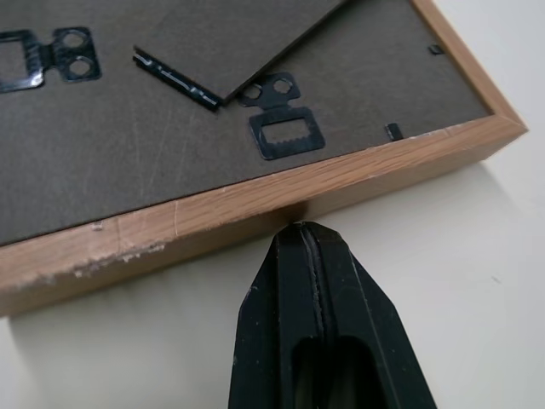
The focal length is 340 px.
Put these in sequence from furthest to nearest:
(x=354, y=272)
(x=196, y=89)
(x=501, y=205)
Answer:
1. (x=501, y=205)
2. (x=196, y=89)
3. (x=354, y=272)

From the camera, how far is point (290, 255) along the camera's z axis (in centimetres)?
7.3

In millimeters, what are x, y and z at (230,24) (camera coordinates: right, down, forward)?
(-12, -59, 110)

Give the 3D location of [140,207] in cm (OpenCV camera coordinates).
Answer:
(-3.0, 0.1, 8.0)

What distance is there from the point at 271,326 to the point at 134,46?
0.298ft

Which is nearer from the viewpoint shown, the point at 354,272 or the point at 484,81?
the point at 354,272

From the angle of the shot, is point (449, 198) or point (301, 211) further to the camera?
point (449, 198)

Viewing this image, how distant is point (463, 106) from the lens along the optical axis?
4.80 inches

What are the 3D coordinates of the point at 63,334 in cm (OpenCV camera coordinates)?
(-5.5, 3.5, 9.0)

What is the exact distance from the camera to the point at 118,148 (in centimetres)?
8.7

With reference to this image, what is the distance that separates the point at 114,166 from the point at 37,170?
17 millimetres

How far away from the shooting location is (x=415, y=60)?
0.426 feet

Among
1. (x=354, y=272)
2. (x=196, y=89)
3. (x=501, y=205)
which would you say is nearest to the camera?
(x=354, y=272)

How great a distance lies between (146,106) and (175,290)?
5.3 centimetres

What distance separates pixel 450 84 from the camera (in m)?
0.13

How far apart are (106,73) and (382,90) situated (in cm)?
9.1

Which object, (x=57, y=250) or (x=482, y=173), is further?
(x=482, y=173)

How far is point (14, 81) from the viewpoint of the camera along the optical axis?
91 mm

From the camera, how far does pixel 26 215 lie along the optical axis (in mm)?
74

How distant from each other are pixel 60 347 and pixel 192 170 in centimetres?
5.9

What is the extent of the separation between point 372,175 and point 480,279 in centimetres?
6.2

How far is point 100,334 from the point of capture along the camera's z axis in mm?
92

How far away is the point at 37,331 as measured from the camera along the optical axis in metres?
0.09
